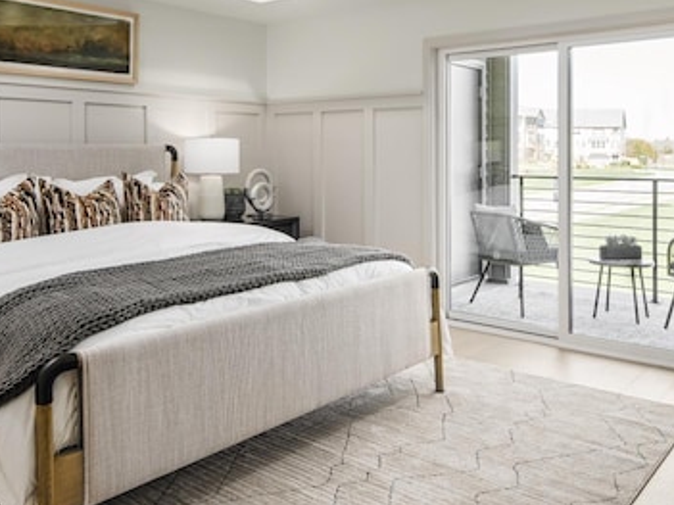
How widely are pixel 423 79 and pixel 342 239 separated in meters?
1.36

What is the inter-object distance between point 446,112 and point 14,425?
155 inches

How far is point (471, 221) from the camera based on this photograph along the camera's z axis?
5.29 metres

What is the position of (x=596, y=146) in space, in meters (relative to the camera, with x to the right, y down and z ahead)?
(1.58, -0.65, 4.65)

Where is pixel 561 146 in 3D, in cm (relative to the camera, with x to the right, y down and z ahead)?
(140, -66, 473)

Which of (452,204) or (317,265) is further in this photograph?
(452,204)

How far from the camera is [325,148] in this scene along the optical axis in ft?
18.9

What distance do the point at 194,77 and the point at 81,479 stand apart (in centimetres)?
383

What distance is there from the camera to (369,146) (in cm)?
551

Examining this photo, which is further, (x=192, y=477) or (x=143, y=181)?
(x=143, y=181)

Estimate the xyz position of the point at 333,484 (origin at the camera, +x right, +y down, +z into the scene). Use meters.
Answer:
(-0.02, 0.86, 2.71)

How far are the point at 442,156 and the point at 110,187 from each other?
2.38 m

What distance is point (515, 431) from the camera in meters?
3.30

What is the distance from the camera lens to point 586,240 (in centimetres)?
474

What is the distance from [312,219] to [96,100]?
1993mm

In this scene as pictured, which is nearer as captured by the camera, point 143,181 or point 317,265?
point 317,265

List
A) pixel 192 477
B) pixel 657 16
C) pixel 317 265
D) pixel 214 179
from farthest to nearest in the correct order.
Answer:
pixel 214 179, pixel 657 16, pixel 317 265, pixel 192 477

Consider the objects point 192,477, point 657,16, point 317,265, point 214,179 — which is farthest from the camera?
point 214,179

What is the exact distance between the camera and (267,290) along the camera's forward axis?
2.88 metres

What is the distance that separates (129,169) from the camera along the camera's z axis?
4642 millimetres

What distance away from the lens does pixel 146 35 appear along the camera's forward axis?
4959 mm

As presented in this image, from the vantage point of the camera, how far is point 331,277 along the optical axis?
3230mm

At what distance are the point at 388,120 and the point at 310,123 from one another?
0.72 metres
